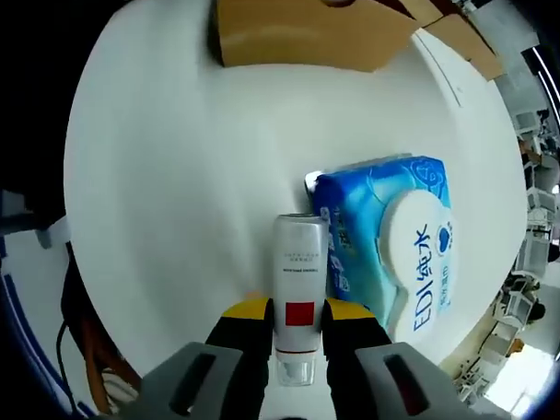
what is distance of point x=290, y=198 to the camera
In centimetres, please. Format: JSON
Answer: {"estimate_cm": 14.6}
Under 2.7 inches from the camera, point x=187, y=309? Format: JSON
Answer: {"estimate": false}
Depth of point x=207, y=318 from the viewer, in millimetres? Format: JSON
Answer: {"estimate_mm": 139}
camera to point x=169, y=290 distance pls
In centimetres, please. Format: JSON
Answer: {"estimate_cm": 13.5}
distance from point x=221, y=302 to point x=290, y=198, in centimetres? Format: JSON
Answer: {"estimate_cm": 10.1}
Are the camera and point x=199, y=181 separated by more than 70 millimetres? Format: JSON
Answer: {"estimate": true}
